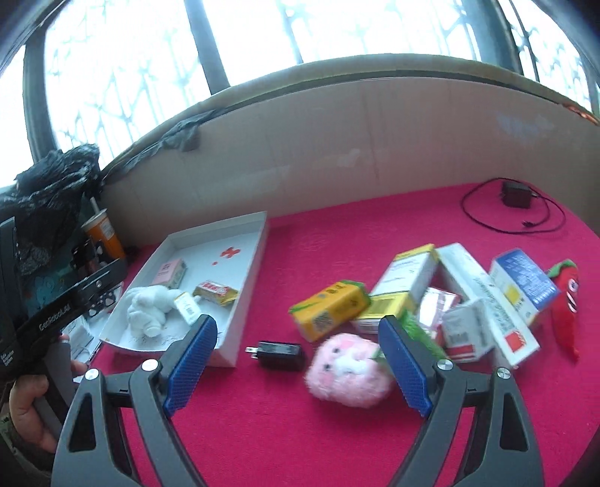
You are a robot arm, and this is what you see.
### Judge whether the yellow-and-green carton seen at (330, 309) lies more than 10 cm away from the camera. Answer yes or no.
yes

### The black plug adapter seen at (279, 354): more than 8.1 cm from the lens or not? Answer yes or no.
yes

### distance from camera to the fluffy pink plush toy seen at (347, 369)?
approximately 15.7 cm

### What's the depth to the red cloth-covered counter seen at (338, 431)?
approximately 14.9 cm

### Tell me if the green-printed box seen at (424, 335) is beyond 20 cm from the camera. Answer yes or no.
no

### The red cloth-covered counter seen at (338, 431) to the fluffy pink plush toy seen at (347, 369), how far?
approximately 6.1 cm

